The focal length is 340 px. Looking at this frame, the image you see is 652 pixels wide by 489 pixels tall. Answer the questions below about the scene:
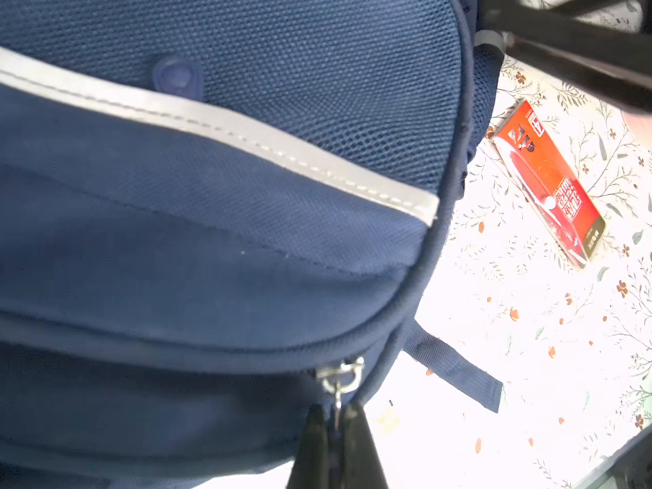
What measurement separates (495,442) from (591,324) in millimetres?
169

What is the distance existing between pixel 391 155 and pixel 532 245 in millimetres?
296

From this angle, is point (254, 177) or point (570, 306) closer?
point (254, 177)

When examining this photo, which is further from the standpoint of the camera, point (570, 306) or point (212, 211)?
point (570, 306)

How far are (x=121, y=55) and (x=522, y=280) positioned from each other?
1.133ft

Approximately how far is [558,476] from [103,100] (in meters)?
0.412

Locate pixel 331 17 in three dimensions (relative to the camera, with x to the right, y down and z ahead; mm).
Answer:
(2, -66, 104)

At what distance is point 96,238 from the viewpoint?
3.13 inches

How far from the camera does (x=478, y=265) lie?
0.305 metres

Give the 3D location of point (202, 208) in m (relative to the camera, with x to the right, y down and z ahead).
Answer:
(-0.031, -0.009, 0.087)

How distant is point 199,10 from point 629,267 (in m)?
0.504

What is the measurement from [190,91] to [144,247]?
40mm

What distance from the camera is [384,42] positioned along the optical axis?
0.360 ft

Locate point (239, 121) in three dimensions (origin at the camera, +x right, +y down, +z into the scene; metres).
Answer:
(-0.023, -0.031, 0.092)

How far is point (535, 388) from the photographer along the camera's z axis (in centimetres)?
31.4

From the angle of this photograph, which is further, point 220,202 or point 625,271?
point 625,271

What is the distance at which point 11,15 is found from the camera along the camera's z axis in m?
0.081

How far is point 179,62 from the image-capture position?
90 mm

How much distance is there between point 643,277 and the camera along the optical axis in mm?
406

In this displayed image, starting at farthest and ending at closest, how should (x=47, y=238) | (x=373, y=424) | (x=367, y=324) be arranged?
(x=373, y=424)
(x=367, y=324)
(x=47, y=238)

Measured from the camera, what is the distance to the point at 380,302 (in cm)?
10.0

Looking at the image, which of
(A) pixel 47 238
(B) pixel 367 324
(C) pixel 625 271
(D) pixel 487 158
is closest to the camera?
(A) pixel 47 238

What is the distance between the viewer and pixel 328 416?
91 millimetres
